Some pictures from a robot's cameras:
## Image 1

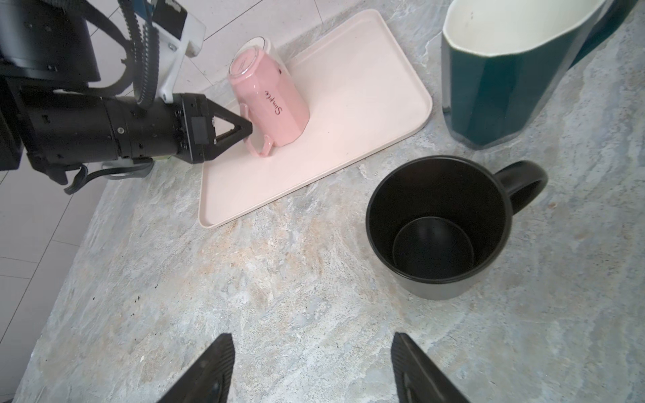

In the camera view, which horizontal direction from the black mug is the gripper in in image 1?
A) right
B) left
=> B) left
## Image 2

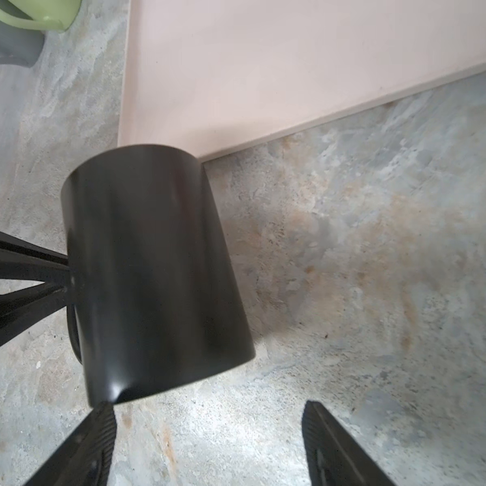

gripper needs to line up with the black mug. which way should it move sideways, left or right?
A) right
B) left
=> B) left
